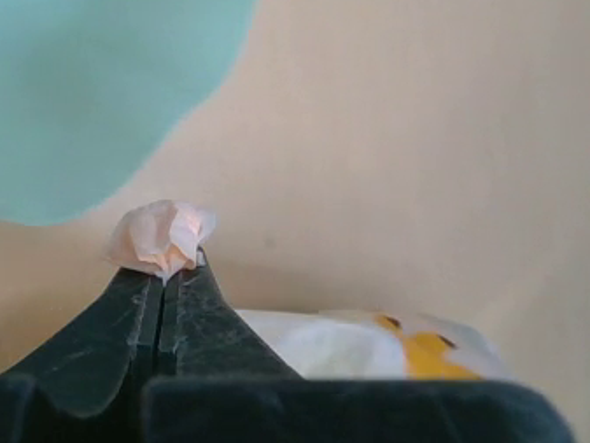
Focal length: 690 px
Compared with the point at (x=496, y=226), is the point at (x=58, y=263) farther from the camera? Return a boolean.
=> False
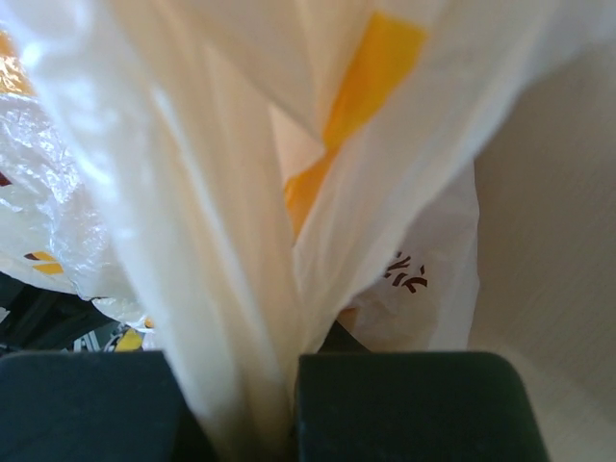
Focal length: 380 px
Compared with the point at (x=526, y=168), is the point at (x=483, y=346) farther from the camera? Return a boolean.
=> True
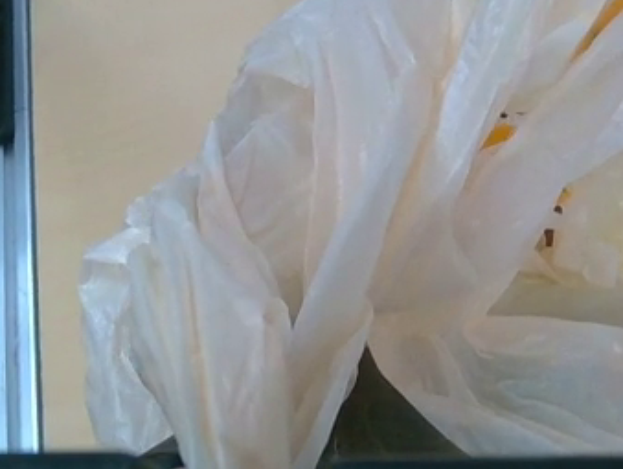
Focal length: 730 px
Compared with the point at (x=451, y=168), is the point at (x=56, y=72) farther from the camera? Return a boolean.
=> True
